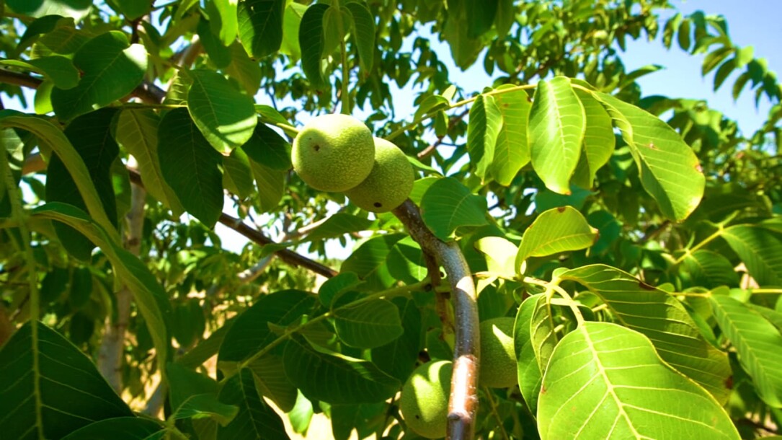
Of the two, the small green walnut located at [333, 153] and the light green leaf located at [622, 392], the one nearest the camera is the light green leaf.
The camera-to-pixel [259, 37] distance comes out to 522 millimeters.
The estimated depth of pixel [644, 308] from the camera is 393 millimeters.
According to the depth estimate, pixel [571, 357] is 340 millimeters from the camera.
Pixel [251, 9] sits 515 millimeters from the camera.
